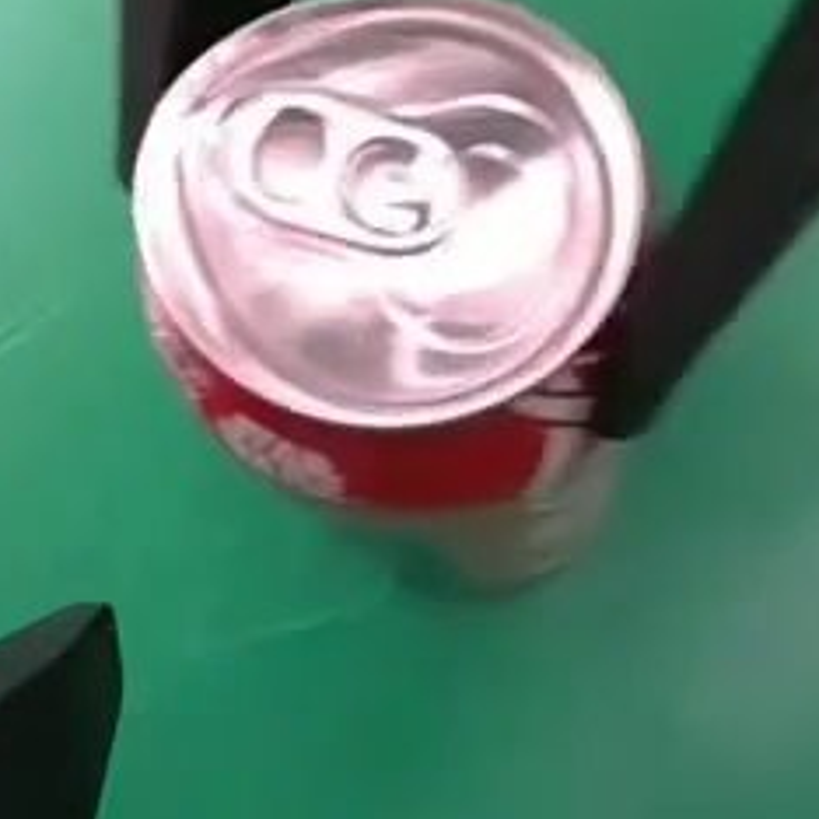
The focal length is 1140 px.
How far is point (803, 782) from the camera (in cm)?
22.0
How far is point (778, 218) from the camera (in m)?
0.110
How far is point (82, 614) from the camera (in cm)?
10.4
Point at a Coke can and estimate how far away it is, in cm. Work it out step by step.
Location: (390, 180)
Edge pixels: (142, 249), (615, 304)
Span in the image = sqrt((615 - 142)^2 + (304 - 249)^2) = 476 px
Physical span: about 5.1 cm
Depth = focal length * physical span / span in the image = 1140 * 5.1 / 476 = 12.2 cm
